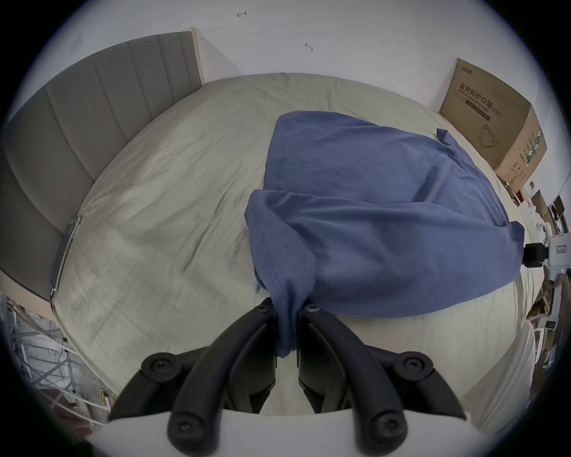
How far is pixel column 335, row 330 to pixel column 322, row 92? (Unit: mm) Answer in JSON. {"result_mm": 594}
Give the depth of pixel column 152, row 284 relative to the camera. (Unit: mm) Answer in JSON. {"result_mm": 126}
whether pixel column 410, row 117 is farther from the viewer than pixel column 400, row 153
Answer in JSON. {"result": true}
Quick check: how far is pixel column 350, row 153 from pixel column 285, row 328? (Unit: mm) Answer in JSON. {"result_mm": 236}
How far is pixel column 322, row 92 from where the picture was taken? (Unit: mm) Answer in JSON. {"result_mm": 409}
I want to know how far pixel column 350, row 153 is from the camera. (Unit: mm) Answer in JSON. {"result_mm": 223}
How much is the distance from pixel column 410, row 117 to pixel column 400, row 153? (Unit: mm) Answer in JSON. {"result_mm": 363}
For this image, determine the depth of pixel column 285, row 328. (Unit: mm) Answer in JSON. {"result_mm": 88}
